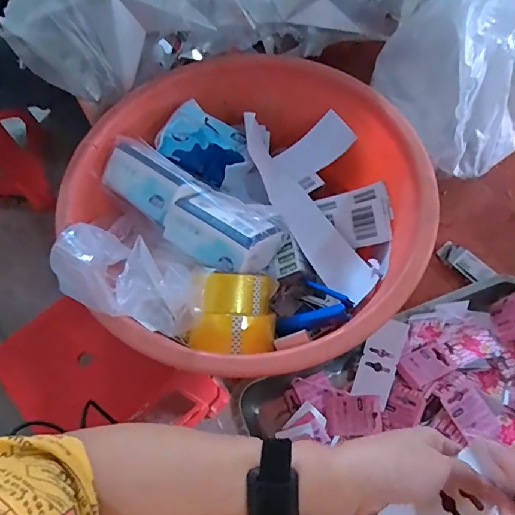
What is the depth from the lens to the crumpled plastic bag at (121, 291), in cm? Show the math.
Edges: (51, 248), (198, 300)
True size across the view: about 16.7 cm
Size in the image = sqrt((198 - 51)^2 + (300 - 248)^2) = 156 px
Focal length: about 440 px
Distance from the camera = focal length * true size / size in the image = 440 * 16.7 / 156 = 47.1 cm
